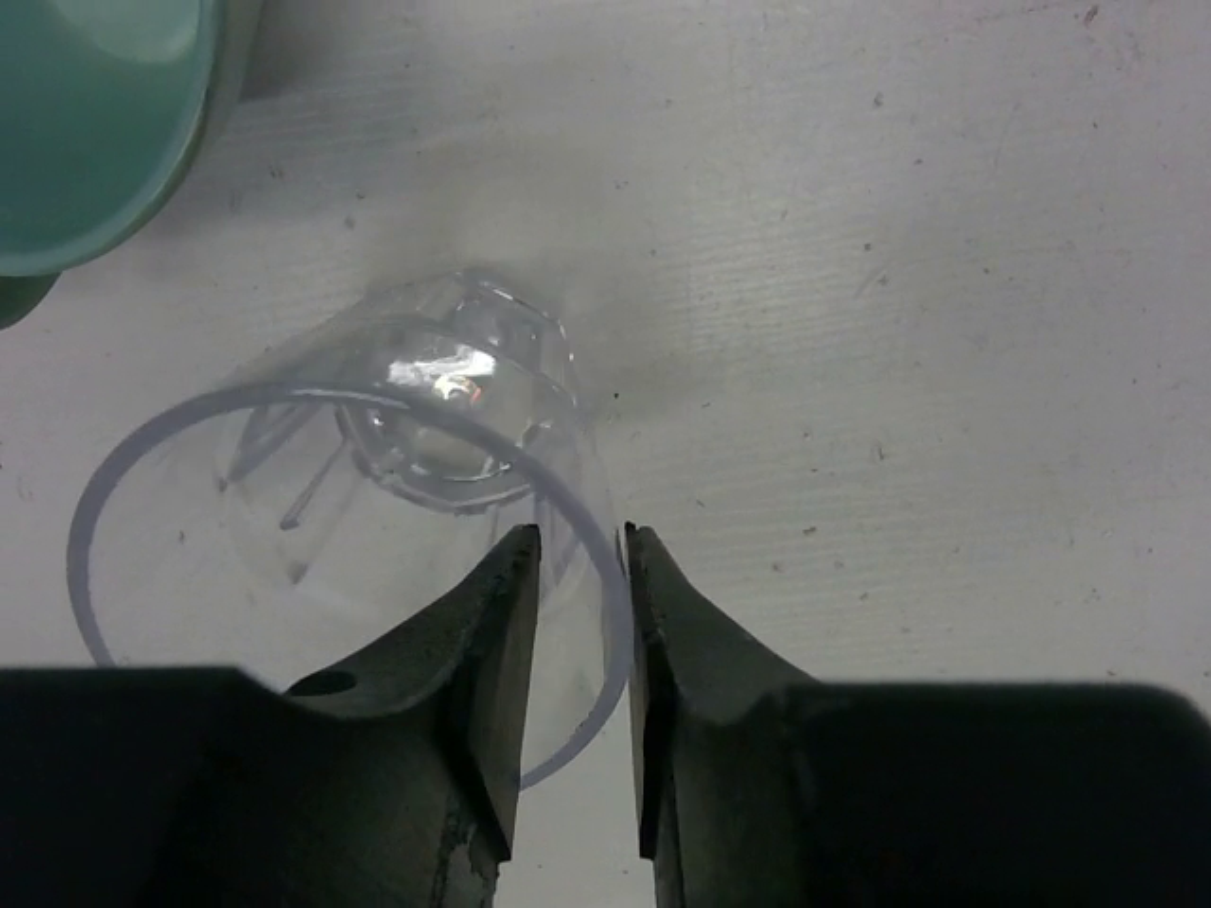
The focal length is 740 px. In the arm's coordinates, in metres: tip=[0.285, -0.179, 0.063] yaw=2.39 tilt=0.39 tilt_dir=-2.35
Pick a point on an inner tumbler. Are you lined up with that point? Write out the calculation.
Inner tumbler: pixel (305, 502)
Spot straight below the gripper: (581, 467)
Gap right in the picture ≈ -0.078 m
Gap up in the picture ≈ -0.016 m
Picture right, in the arm's axes = (cos(yaw), sin(yaw)) = (cos(2.39), sin(2.39)) = (-0.731, 0.683)
Picture up, in the arm's axes = (-sin(yaw), cos(yaw)) = (-0.683, -0.731)
Move = gap right × picture right + gap up × picture up = -0.078 × (-0.731, 0.683) + (-0.016) × (-0.683, -0.731) = (0.068, -0.042) m
New position = tip + move = (0.285, -0.179) + (0.068, -0.042) = (0.353, -0.221) m
Length of the move = √(0.068² + (-0.042)²) = 0.080 m
Lined up (within 0.02 m)? 0.080 ≥ 0.02, so no
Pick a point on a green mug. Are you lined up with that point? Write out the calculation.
Green mug: pixel (116, 86)
Spot straight below the gripper: (581, 467)
Gap right in the picture ≈ -0.093 m
Gap up in the picture ≈ 0.089 m
Picture right, in the arm's axes = (cos(yaw), sin(yaw)) = (cos(2.39), sin(2.39)) = (-0.731, 0.683)
Picture up, in the arm's axes = (-sin(yaw), cos(yaw)) = (-0.683, -0.731)
Move = gap right × picture right + gap up × picture up = -0.093 × (-0.731, 0.683) + 0.089 × (-0.683, -0.731) = (0.007, -0.129) m
New position = tip + move = (0.285, -0.179) + (0.007, -0.129) = (0.292, -0.308) m
Length of the move = √(0.007² + (-0.129)²) = 0.129 m
Lined up (within 0.02 m)? 0.129 ≥ 0.02, so no
